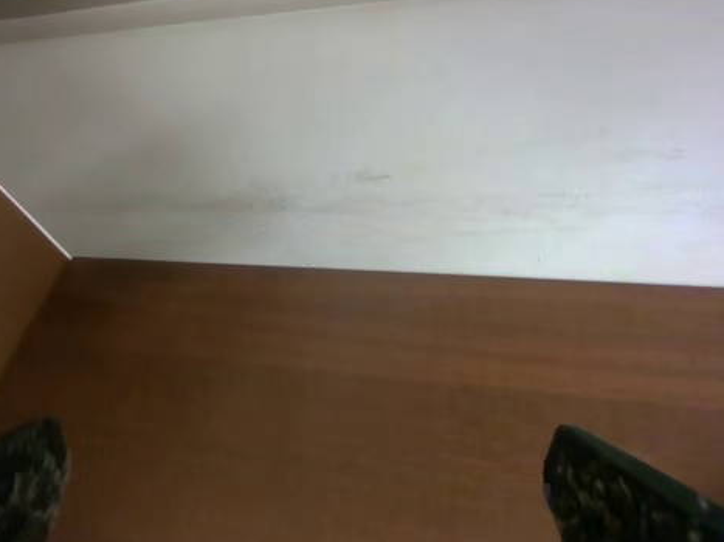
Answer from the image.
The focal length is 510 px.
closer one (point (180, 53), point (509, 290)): Point (180, 53)
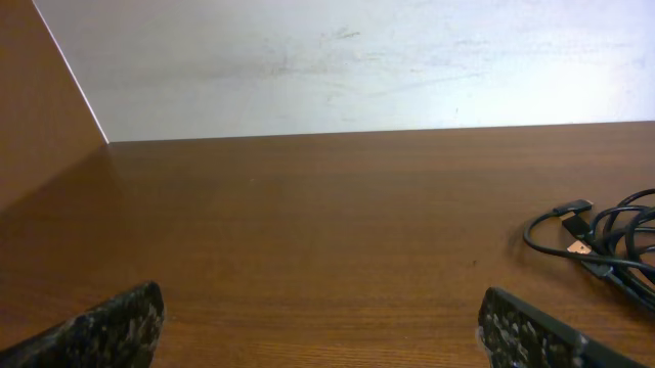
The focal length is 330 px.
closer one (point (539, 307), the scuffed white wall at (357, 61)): Point (539, 307)
